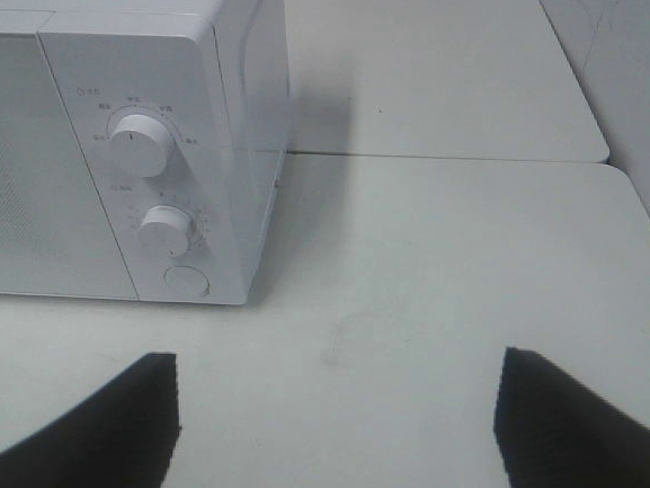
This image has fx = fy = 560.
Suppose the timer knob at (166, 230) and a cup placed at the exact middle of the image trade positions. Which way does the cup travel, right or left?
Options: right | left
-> left
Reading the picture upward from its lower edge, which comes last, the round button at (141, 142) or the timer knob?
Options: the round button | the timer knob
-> the round button
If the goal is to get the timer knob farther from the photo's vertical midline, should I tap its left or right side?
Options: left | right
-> right
